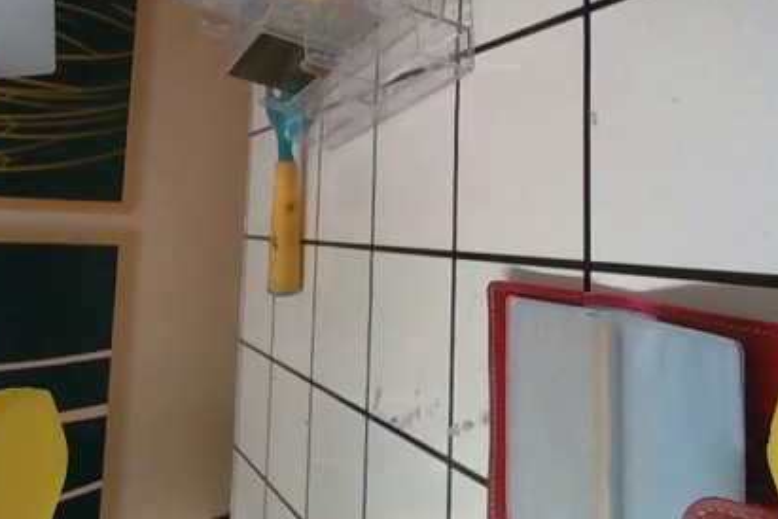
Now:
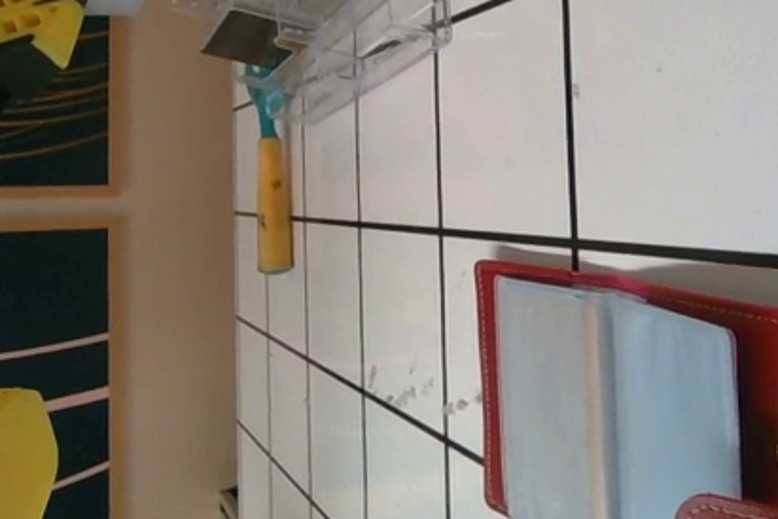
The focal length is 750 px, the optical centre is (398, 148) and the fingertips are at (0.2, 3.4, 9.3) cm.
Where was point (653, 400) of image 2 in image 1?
[661, 414]
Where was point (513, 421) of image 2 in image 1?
[520, 439]
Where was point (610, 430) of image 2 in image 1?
[616, 445]
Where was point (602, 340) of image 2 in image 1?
[612, 356]
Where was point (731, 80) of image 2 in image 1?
[744, 110]
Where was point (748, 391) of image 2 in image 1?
[754, 401]
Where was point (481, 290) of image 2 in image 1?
[493, 310]
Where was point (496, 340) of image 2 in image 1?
[506, 359]
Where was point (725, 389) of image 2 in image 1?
[732, 399]
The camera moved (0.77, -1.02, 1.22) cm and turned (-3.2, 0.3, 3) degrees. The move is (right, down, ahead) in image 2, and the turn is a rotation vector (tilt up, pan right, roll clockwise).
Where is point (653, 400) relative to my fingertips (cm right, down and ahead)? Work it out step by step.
Match in image 1: (661, 414)
Lens distortion: small
With the camera's turn undone = (661, 414) rotated by (3.2, -0.3, -3) degrees = (664, 354)
Disparity in y = 354 - 400 = -46 px
Pixels from centre = 354 - 148 = 206 px
Depth = (focal length * move down - pixels from centre * move ahead) / disparity = (750 * (-1.02) - 206 * 1.22) / (-46) = (-765 - 251.32) / (-46) = -1016.32 / (-46) = 22.1 cm
Right of the camera = (x - centre x) * depth / focal length = (653 - 398) * 22.1 / 750 = 7.5 cm
Down from the camera = (y - centre y) * depth / focal length = (400 - 148) * 22.1 / 750 = 7.4 cm
Offset = (right, down, depth) - fingertips = (7.5, 7.4, 22.1) - (0.2, 3.4, 9.3) = (7.3, 4.0, 12.8) cm
Would closing now pinch that exact spot? no
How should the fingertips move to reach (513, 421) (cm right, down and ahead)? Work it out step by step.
Match in image 1: (520, 439)
Lens distortion: small
With the camera's turn undone = (520, 439) rotated by (3.2, -0.3, -3) degrees = (527, 385)
Disparity in y = 385 - 421 = -36 px
Pixels from centre = 385 - 148 = 237 px
Depth = (focal length * move down - pixels from centre * move ahead) / disparity = (750 * (-1.02) - 237 * 1.22) / (-36) = (-765 - 289.14) / (-36) = -1054.14 / (-36) = 29.3 cm
Right of the camera = (x - centre x) * depth / focal length = (513 - 398) * 29.3 / 750 = 4.5 cm
Down from the camera = (y - centre y) * depth / focal length = (421 - 148) * 29.3 / 750 = 10.7 cm
Offset = (right, down, depth) - fingertips = (4.5, 10.7, 29.3) - (0.2, 3.4, 9.3) = (4.3, 7.3, 20.0) cm
Would closing now pinch that exact spot? no
